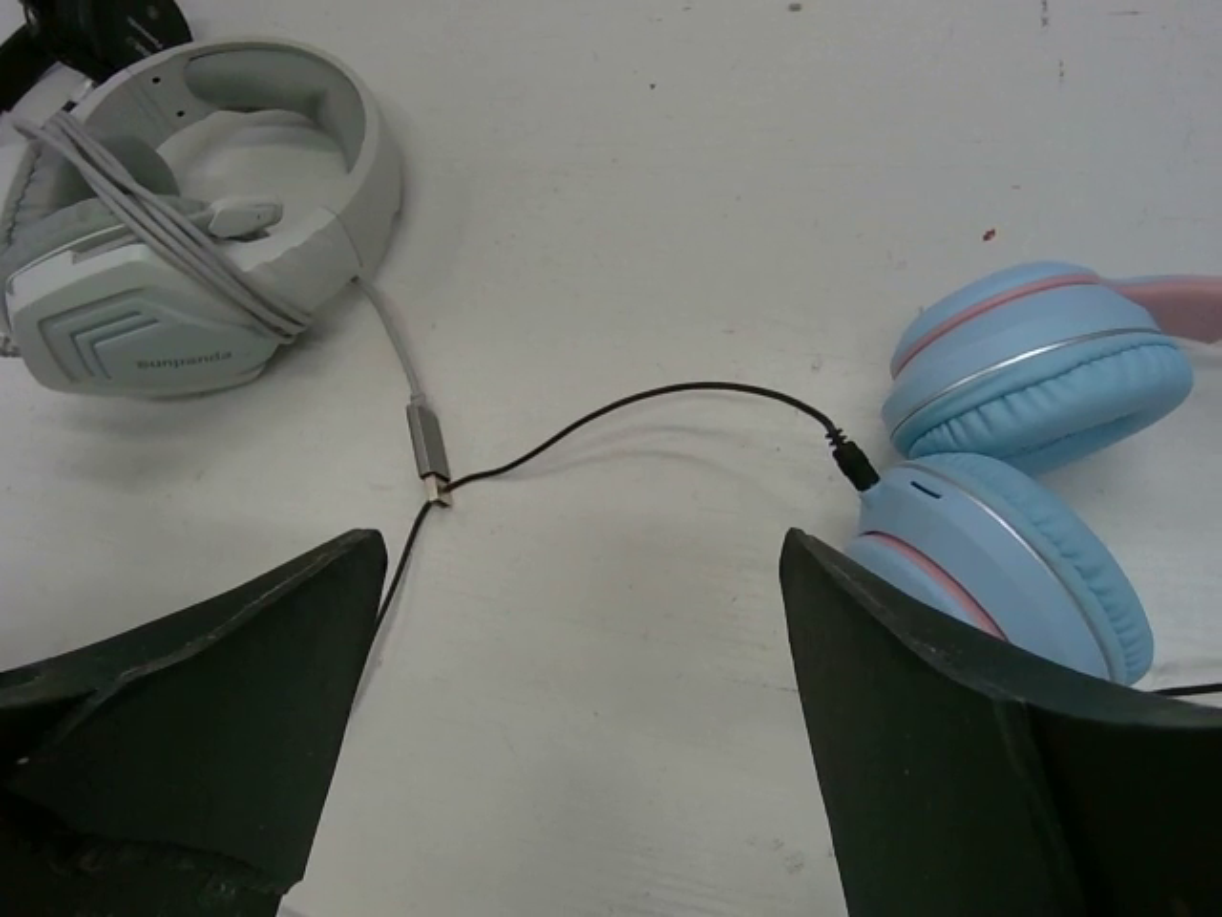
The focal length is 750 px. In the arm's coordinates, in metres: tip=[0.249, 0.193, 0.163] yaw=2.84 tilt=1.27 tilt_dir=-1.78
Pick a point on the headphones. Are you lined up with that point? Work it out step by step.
Headphones: at (107, 316)
Where the gripper would land if lowered straight down: (701, 652)
Gap right in the image ≈ -0.226 m
Gap up in the image ≈ 0.130 m
Image right, in the arm's axes = (cos(yaw), sin(yaw)) = (cos(2.84), sin(2.84)) = (-0.955, 0.297)
Image up, in the arm's axes = (-sin(yaw), cos(yaw)) = (-0.297, -0.955)
Move = gap right · image right + gap up · image up = -0.226 · (-0.955, 0.297) + 0.130 · (-0.297, -0.955) = (0.177, -0.191) m
New position = tip + move = (0.249, 0.193) + (0.177, -0.191) = (0.426, 0.002) m
Distance to move = √(0.177² + (-0.191)²) = 0.260 m
Lined up (within 0.02 m)? 0.260 ≥ 0.02, so no
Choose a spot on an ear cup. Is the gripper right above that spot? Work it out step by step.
Ear cup: at (1033, 381)
Where the gripper would land if lowered straight down: (701, 652)
Gap right in the image ≈ 0.108 m
Gap up in the image ≈ 0.060 m
Image right, in the arm's axes = (cos(yaw), sin(yaw)) = (cos(2.84), sin(2.84)) = (-0.955, 0.297)
Image up, in the arm's axes = (-sin(yaw), cos(yaw)) = (-0.297, -0.955)
Move = gap right · image right + gap up · image up = 0.108 · (-0.955, 0.297) + 0.060 · (-0.297, -0.955) = (-0.121, -0.025) m
New position = tip + move = (0.249, 0.193) + (-0.121, -0.025) = (0.128, 0.168) m
Distance to move = √((-0.121)² + (-0.025)²) = 0.124 m
Lined up (within 0.02 m)? 0.124 ≥ 0.02, so no
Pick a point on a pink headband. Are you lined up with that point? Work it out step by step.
Pink headband: at (1186, 304)
Where the gripper would land if lowered straight down: (701, 652)
Gap right in the image ≈ 0.178 m
Gap up in the image ≈ 0.111 m
Image right, in the arm's axes = (cos(yaw), sin(yaw)) = (cos(2.84), sin(2.84)) = (-0.955, 0.297)
Image up, in the arm's axes = (-sin(yaw), cos(yaw)) = (-0.297, -0.955)
Move = gap right · image right + gap up · image up = 0.178 · (-0.955, 0.297) + 0.111 · (-0.297, -0.955) = (-0.203, -0.053) m
New position = tip + move = (0.249, 0.193) + (-0.203, -0.053) = (0.046, 0.140) m
Distance to move = √((-0.203)² + (-0.053)²) = 0.210 m
Lined up (within 0.02 m)? 0.210 ≥ 0.02, so no
